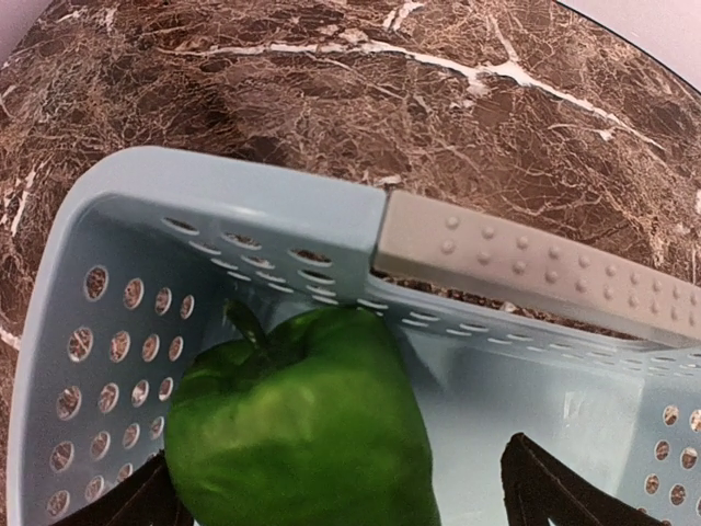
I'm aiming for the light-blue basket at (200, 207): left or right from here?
left
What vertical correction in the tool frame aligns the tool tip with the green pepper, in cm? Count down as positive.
-3.1
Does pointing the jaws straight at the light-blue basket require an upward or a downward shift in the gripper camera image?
up
